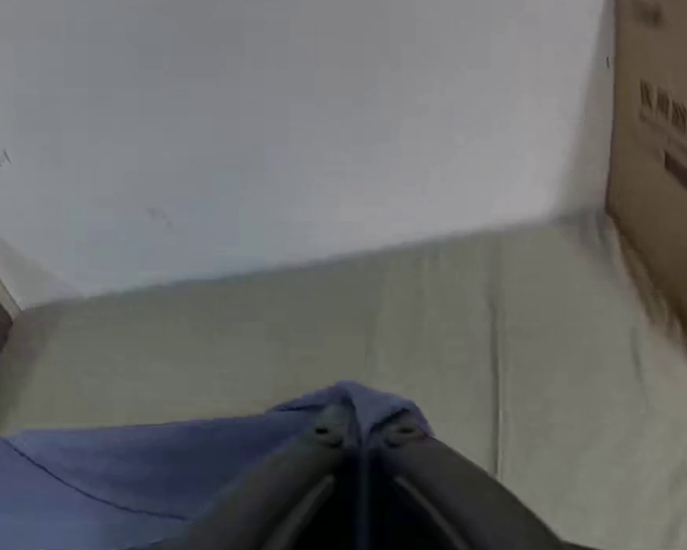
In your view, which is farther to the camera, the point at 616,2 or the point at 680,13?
the point at 616,2

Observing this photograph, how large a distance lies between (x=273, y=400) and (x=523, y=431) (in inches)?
14.55

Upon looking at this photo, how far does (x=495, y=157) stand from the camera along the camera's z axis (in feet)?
2.58

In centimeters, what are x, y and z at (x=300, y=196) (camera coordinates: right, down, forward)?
(-8.3, -14.9, 83.7)

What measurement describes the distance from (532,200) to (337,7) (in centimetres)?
52.8

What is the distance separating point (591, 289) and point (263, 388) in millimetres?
569

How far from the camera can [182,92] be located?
2.310ft

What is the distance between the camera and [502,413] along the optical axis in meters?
0.57

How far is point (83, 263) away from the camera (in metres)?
0.95

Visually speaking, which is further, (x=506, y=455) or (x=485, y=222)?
(x=485, y=222)

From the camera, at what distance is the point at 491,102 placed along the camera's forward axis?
2.349 ft

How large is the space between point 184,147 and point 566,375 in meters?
0.74

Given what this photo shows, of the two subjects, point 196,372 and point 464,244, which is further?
point 464,244

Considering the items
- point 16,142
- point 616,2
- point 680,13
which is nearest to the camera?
point 680,13

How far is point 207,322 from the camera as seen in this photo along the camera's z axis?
0.85 m

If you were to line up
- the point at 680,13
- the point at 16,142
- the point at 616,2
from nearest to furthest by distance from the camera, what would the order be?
the point at 680,13 → the point at 616,2 → the point at 16,142

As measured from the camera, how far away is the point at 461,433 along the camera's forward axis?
22.30 inches

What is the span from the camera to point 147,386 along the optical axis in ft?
2.46

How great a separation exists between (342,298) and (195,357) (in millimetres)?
291

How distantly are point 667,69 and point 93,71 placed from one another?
0.96 m

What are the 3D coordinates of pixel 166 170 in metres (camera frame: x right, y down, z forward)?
(-0.341, -0.192, 0.801)

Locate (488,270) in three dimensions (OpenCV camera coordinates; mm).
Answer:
(262, -5, 784)

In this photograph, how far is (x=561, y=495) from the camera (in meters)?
0.47
